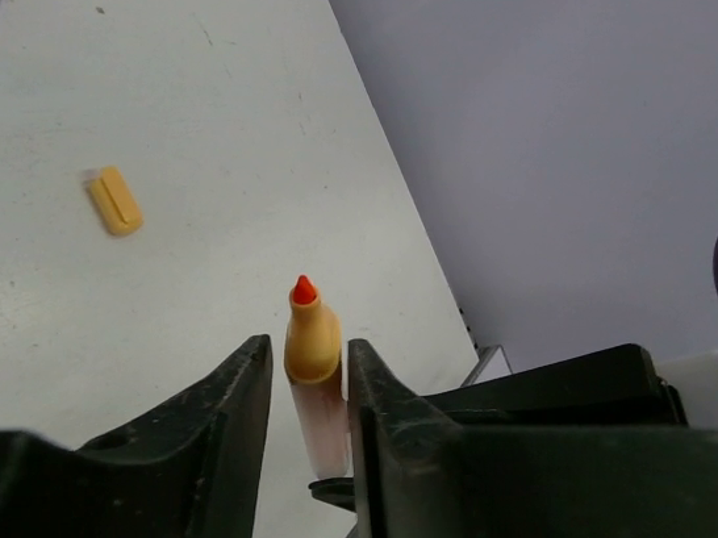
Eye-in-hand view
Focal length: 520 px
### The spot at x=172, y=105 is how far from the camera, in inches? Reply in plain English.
From where the picture was taken, the spot at x=172, y=105 is about 17.0 in away.

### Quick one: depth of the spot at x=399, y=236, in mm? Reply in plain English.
The distance between the lens and the spot at x=399, y=236 is 677 mm.

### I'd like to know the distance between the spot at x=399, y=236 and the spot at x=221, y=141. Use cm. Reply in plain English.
The direct distance between the spot at x=399, y=236 and the spot at x=221, y=141 works out to 28.4 cm.

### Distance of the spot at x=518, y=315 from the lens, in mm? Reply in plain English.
The depth of the spot at x=518, y=315 is 780 mm.

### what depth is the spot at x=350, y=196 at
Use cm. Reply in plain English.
The camera sees the spot at x=350, y=196 at a depth of 61.2 cm.

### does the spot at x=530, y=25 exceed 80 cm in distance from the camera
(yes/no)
no

